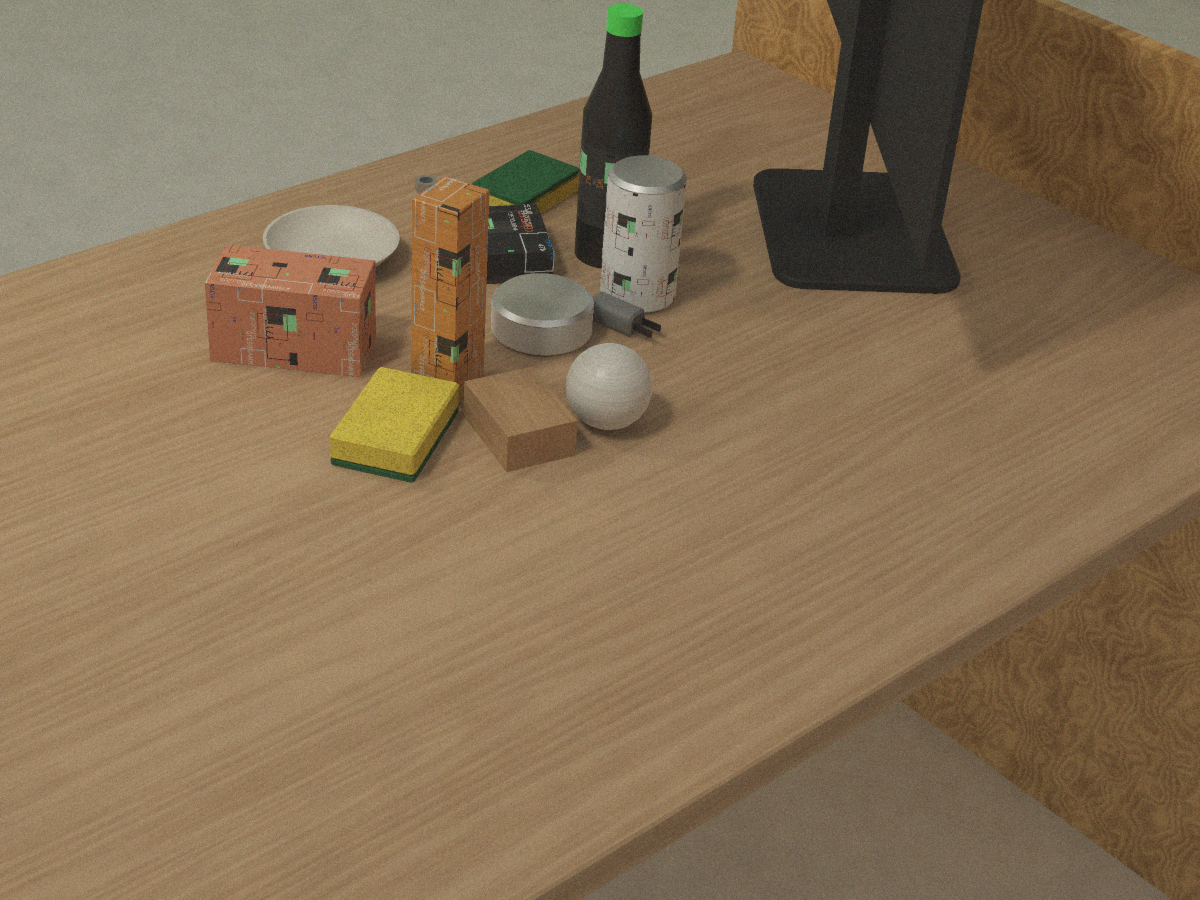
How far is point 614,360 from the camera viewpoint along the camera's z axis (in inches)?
56.56

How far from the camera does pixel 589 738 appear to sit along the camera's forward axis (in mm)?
1193

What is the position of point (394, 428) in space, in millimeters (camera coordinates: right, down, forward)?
(-154, -16, 1410)

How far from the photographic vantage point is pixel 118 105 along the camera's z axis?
11.392 feet

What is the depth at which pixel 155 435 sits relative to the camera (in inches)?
56.35

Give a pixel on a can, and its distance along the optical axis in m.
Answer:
[643,231], 1.571 m

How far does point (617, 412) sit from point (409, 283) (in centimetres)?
29.4

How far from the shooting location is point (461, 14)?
12.871 ft

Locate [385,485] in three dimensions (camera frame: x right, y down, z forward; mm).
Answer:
(-159, 26, 1398)

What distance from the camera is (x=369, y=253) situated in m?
1.669

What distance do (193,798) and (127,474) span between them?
1.111ft

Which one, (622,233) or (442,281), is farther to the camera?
(622,233)

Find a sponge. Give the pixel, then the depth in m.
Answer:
(530, 181), 1.756 m

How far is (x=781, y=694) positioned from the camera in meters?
1.237

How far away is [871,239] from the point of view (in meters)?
1.737

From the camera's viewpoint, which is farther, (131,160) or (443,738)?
(131,160)

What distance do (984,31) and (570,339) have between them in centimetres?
58.3

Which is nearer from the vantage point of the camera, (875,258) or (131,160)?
(875,258)

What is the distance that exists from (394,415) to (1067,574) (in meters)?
0.511
